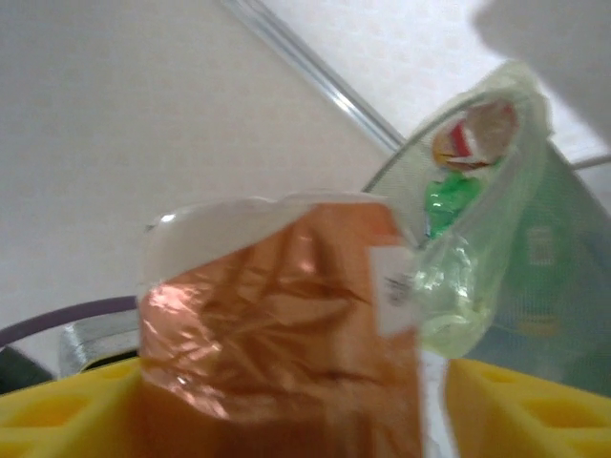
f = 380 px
Query: Which one is more in the foreground, pixel x=27, y=29 or pixel x=505, y=345?
Result: pixel x=505, y=345
Query: For this image, is the camera closer to pixel x=570, y=219 or not, when compared with pixel x=103, y=40?
Result: yes
Query: Quick check: how far is pixel x=505, y=345 from pixel x=103, y=40?
Result: 77 centimetres
Query: Which is further into the scene, pixel x=425, y=173 or pixel x=466, y=427?
Result: pixel x=425, y=173
Query: How much distance lies between pixel x=27, y=29 and pixel x=466, y=427, point to point?
Result: 80 centimetres
Query: what's the real distance pixel x=425, y=173 to pixel x=570, y=219
Result: 22 centimetres
Query: Depth to pixel x=528, y=412, please.
Result: 7 centimetres
